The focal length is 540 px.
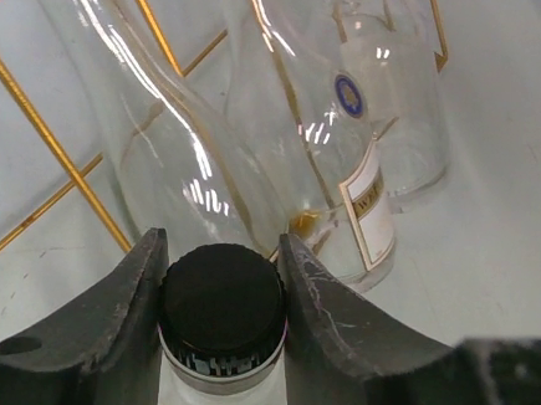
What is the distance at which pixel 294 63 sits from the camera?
0.30 meters

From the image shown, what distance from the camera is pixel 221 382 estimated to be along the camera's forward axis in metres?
0.12

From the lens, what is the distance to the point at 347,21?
1.143 feet

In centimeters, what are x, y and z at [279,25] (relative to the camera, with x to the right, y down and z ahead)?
(0.4, -9.7, 28.9)

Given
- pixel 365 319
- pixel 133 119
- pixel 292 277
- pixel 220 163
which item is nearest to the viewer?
pixel 365 319

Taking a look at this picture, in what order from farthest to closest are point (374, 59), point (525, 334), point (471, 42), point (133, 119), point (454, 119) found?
point (471, 42), point (454, 119), point (525, 334), point (374, 59), point (133, 119)

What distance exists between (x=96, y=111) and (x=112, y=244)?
0.17 m

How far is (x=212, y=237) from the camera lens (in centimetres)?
26.5

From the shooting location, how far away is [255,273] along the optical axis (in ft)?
0.39

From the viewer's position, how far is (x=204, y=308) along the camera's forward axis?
114 mm

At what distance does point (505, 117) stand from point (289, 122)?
38.1cm

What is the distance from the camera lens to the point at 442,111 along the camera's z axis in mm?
395

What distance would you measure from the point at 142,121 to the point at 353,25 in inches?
6.88

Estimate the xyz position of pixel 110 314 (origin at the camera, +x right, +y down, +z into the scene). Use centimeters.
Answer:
(-2.7, 1.9, 8.8)

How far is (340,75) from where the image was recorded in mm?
308

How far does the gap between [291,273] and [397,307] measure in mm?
343

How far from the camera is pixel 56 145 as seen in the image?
0.23 m

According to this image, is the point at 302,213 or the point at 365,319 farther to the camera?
the point at 302,213

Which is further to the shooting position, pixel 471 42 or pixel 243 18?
pixel 471 42

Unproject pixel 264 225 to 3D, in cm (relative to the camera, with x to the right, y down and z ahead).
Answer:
(-0.4, 1.2, 27.9)

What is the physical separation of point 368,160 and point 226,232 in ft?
0.35

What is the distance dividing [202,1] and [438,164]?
293 millimetres
